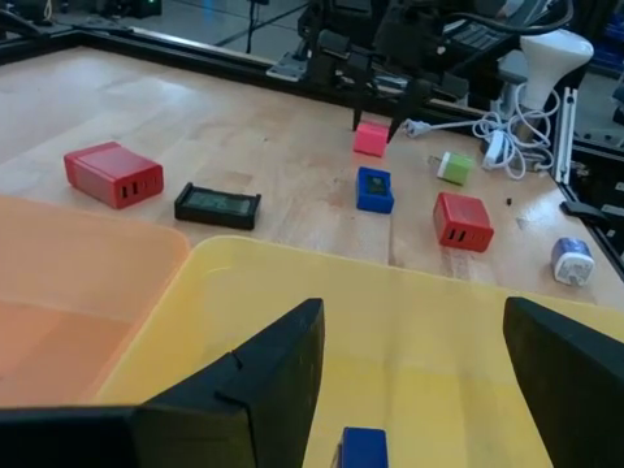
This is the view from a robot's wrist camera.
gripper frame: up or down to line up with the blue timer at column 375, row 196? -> down
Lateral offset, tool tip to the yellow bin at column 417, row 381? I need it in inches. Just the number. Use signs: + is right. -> 0.6
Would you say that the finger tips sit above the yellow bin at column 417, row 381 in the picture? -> yes
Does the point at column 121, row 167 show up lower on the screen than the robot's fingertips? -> no
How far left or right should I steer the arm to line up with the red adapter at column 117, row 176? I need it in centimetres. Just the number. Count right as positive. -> -20.7
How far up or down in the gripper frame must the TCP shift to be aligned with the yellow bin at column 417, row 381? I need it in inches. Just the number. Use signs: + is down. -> 4.4
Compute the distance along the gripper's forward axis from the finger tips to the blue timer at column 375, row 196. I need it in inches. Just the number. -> 11.7
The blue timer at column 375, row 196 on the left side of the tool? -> yes
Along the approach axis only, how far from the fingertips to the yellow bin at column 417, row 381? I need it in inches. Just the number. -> 4.5
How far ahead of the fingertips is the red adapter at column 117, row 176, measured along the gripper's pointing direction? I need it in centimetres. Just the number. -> 21.9
